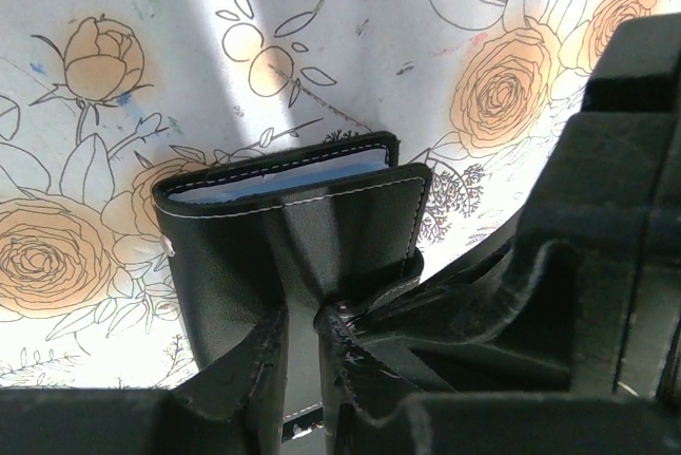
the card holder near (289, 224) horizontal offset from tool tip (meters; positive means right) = -0.003
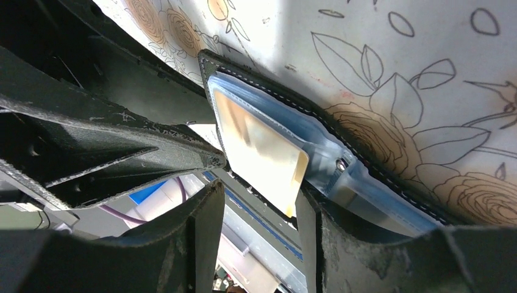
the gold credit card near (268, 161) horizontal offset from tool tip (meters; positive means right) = 0.005
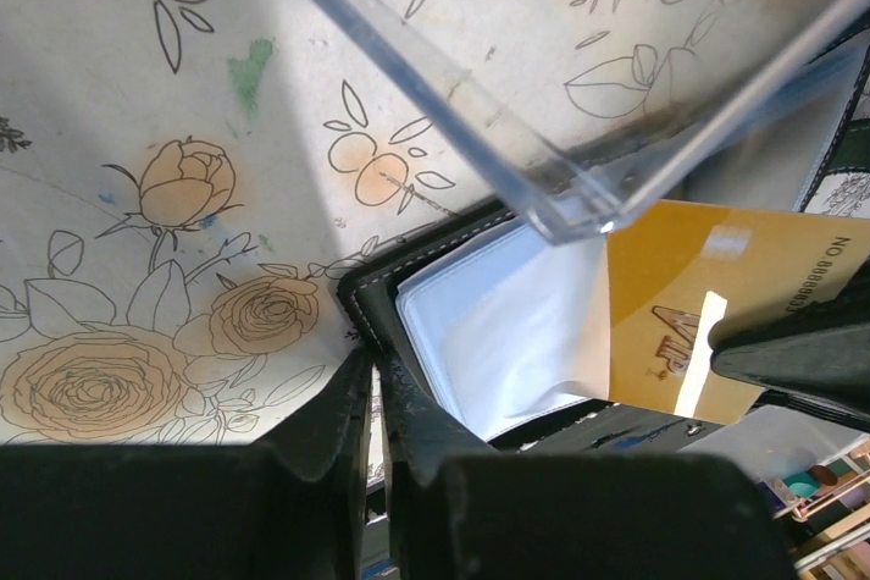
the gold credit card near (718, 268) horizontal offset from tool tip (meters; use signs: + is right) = 0.088
